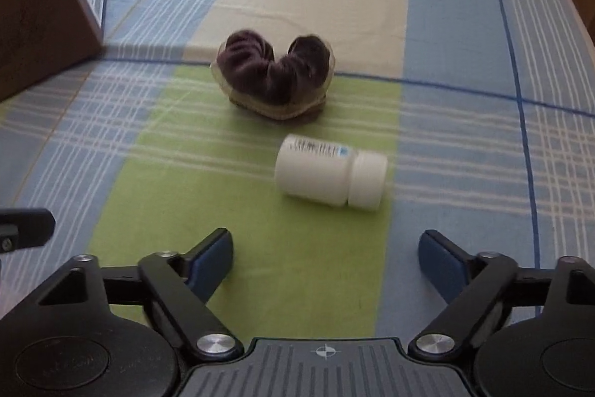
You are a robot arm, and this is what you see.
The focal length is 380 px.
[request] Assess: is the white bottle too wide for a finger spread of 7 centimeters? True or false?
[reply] False
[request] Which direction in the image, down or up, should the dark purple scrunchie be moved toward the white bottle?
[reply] Down
